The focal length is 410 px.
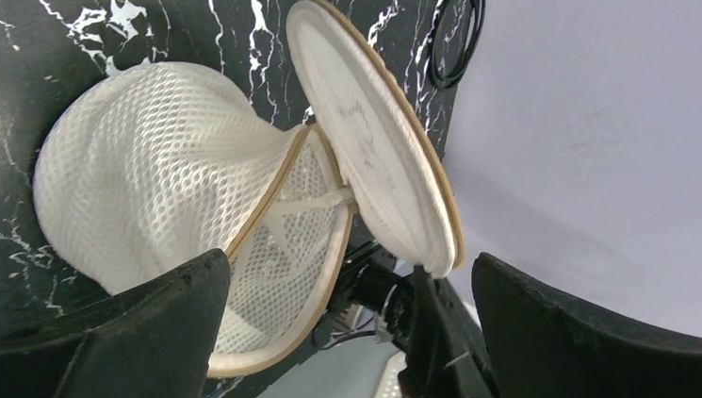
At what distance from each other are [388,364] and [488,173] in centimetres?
43.0

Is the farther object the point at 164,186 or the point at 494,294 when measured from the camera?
the point at 164,186

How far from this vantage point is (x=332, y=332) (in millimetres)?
558

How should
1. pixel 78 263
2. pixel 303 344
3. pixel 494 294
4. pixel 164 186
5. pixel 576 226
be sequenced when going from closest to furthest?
pixel 494 294
pixel 164 186
pixel 78 263
pixel 303 344
pixel 576 226

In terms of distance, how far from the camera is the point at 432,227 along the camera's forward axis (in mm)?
182

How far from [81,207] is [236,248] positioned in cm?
8.9

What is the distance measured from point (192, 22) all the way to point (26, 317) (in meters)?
0.21

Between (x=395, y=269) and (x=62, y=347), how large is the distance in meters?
0.61

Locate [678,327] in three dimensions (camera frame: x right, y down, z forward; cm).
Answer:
(48.8, 19.1, 58.8)

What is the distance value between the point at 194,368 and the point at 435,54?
503 millimetres

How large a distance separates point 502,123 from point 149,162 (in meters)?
0.59

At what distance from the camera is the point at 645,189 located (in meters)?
0.56

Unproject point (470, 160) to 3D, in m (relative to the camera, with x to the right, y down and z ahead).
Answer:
(0.211, -0.067, 0.715)

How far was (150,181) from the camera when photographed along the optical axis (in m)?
0.19

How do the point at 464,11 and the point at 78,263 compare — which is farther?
the point at 464,11

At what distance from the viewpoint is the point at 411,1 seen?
45.2 cm

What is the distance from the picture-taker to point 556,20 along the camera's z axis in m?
0.57

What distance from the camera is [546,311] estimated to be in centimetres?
8.9

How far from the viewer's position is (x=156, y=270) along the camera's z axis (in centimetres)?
19.9

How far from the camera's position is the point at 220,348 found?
24.8 cm

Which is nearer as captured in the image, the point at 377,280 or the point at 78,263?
the point at 78,263

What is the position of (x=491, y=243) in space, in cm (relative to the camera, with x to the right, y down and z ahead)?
(25.7, 8.2, 73.9)

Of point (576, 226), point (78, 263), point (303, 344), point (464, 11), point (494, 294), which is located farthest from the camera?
point (576, 226)
